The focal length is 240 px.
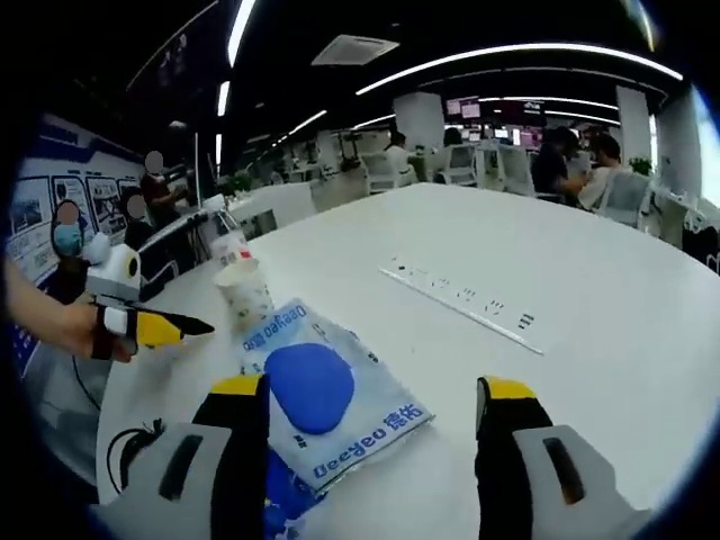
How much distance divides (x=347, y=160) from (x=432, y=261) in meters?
5.233

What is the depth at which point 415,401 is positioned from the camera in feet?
0.533

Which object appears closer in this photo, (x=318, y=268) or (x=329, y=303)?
(x=329, y=303)

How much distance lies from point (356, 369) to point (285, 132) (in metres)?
5.631

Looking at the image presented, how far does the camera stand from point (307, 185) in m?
2.041

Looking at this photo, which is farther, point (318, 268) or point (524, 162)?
point (524, 162)

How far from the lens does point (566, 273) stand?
0.266 m

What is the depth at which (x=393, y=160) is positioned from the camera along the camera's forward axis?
2.567m

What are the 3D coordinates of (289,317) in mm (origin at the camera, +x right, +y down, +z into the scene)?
(-96, 52, 269)

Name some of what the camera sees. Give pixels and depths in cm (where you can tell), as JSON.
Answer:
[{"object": "cup", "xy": [246, 291], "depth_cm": 24.9}, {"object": "packet", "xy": [281, 495]}, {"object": "white power strip", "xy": [461, 302], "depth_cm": 27.0}, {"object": "wipes pack", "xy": [326, 399], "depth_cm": 17.4}]

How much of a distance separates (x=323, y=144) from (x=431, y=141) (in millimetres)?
2402

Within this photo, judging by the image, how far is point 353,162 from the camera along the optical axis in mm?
4915

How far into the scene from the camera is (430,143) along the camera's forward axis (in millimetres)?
4484

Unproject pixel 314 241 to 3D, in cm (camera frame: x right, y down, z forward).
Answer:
(-13.2, -7.8, 54.5)

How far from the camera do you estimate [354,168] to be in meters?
4.946

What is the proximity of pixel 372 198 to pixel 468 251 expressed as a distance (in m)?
0.547

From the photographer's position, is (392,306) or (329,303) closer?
(392,306)

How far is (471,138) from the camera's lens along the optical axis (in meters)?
2.762
